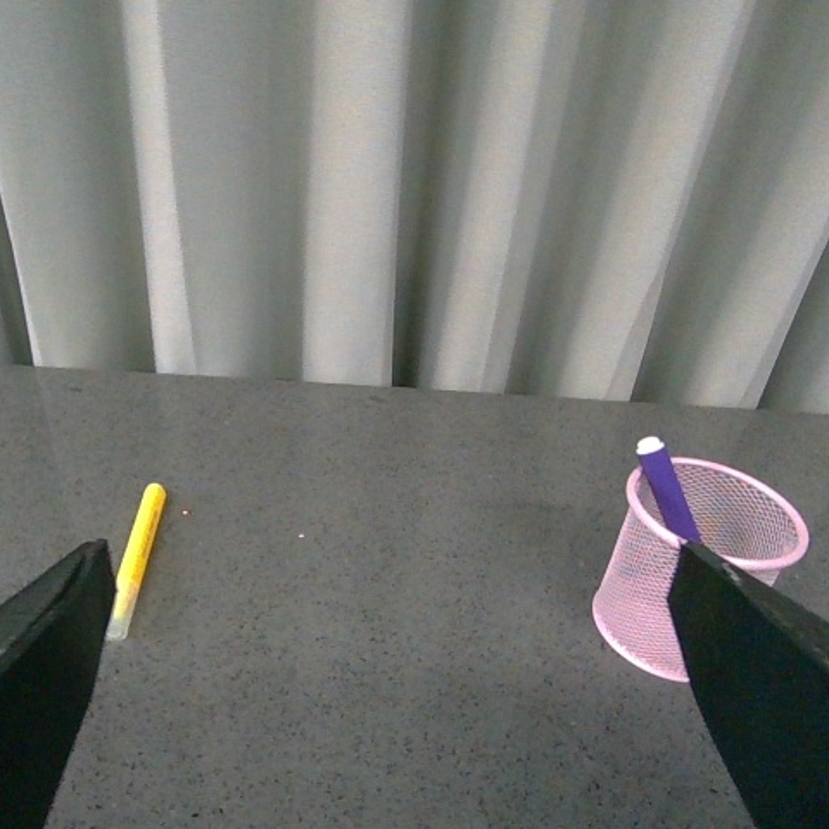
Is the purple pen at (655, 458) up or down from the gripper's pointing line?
Down
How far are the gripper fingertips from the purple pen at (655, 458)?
Around 32.4 cm
